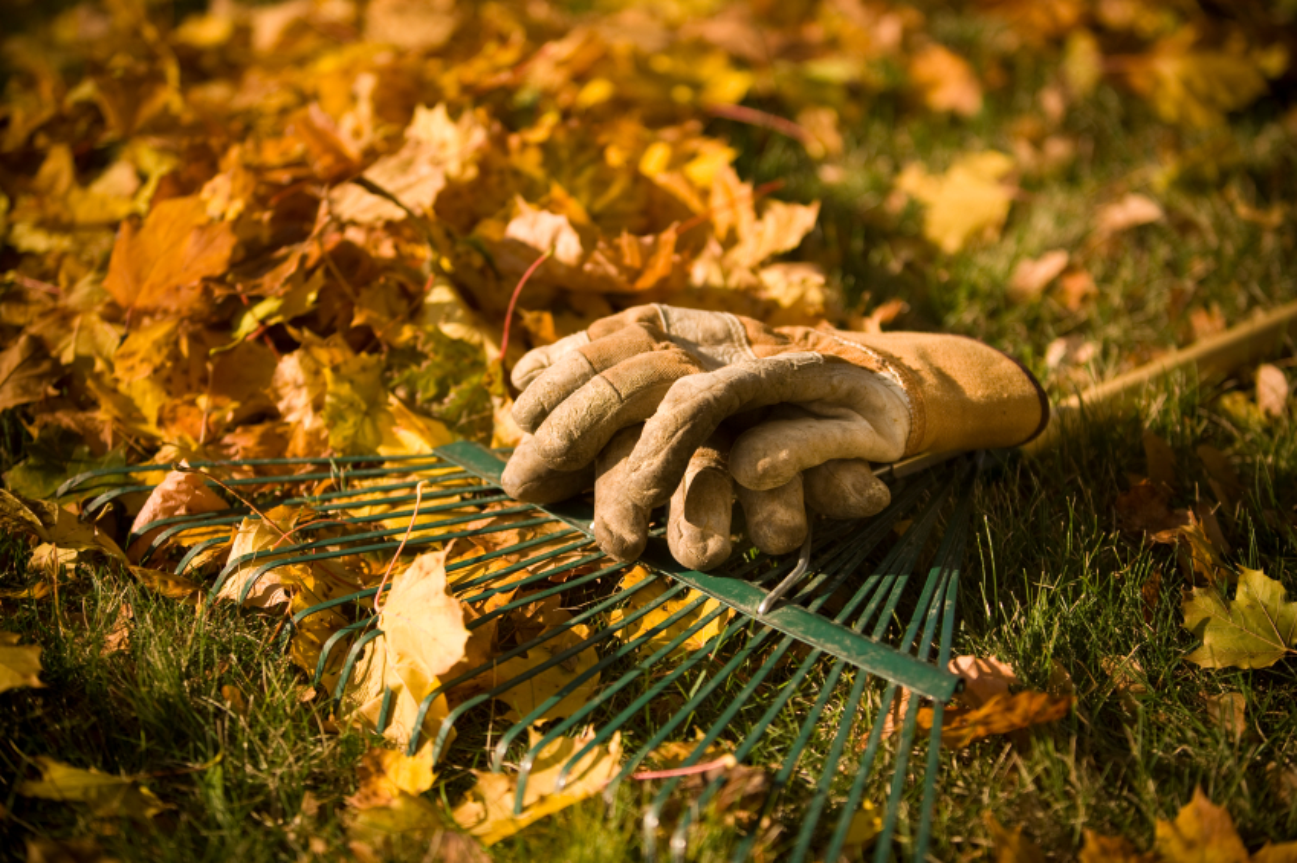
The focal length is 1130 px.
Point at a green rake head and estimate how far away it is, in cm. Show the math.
Position in the image: (717, 686)
Endpoints: (67, 488), (938, 709)
Apparent span = √((938 − 67)² + (709 − 488)²) = 899 px
True span ≈ 39.5 cm
Depth = focal length × true span / apparent span = 1130 × 39.5 / 899 = 49.6 cm
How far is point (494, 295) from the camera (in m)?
0.66
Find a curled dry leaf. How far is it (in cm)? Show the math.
Position in the image: (92, 790)
Endpoints: (20, 782), (165, 807)
Apparent span = √((165 − 20)² + (807 − 782)²) = 147 px
True span ≈ 5.5 cm
Depth = focal length × true span / apparent span = 1130 × 5.5 / 147 = 42.3 cm
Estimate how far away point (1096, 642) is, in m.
0.50
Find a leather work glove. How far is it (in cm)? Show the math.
Position in the image: (747, 423)
Endpoints: (514, 455), (1045, 400)
Apparent span = √((1045 − 514)² + (455 − 400)²) = 534 px
True span ≈ 23.5 cm
Depth = focal length × true span / apparent span = 1130 × 23.5 / 534 = 49.7 cm
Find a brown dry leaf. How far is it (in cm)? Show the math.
Position in the image: (540, 787)
Endpoints: (460, 825), (621, 746)
Apparent span = √((621 − 460)² + (825 − 746)²) = 179 px
True span ≈ 6.9 cm
Depth = focal length × true span / apparent span = 1130 × 6.9 / 179 = 43.6 cm
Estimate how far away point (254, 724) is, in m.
0.47
